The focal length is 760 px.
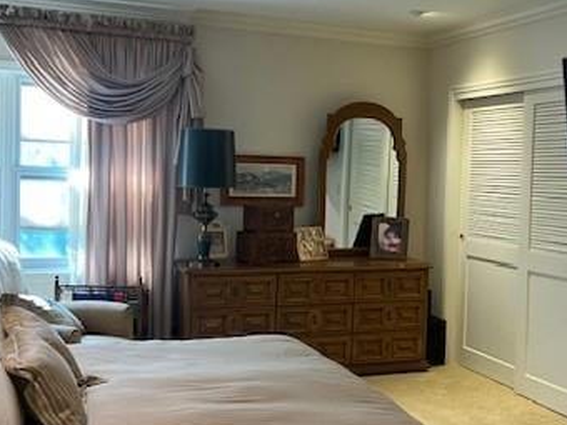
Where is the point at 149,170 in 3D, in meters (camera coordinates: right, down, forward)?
(-0.87, -0.28, 5.11)

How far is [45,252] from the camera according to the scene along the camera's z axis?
516 centimetres

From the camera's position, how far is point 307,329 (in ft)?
16.8

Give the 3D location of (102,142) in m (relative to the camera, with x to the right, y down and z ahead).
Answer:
(-1.15, -0.45, 5.02)

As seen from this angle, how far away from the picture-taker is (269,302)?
16.4 ft

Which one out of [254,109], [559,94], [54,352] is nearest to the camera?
[54,352]

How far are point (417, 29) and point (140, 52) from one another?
2.01m

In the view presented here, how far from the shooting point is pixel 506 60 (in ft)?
16.1

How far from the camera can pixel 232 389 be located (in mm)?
2519

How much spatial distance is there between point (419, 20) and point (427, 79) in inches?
29.0

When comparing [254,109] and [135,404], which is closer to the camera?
[135,404]

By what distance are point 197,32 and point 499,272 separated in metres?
2.67

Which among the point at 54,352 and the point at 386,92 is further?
the point at 386,92

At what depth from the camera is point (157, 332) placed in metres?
5.15

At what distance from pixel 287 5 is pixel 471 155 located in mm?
1728

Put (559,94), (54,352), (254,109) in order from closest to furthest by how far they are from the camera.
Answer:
(54,352)
(559,94)
(254,109)

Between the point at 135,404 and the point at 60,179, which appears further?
the point at 60,179

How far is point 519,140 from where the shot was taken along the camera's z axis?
16.0ft

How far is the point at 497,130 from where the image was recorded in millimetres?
5138

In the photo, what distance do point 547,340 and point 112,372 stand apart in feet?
9.49

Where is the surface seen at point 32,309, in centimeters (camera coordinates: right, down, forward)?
(-105, 41, 332)

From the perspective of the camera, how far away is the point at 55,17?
4.86 metres

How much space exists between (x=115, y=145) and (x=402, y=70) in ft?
7.38
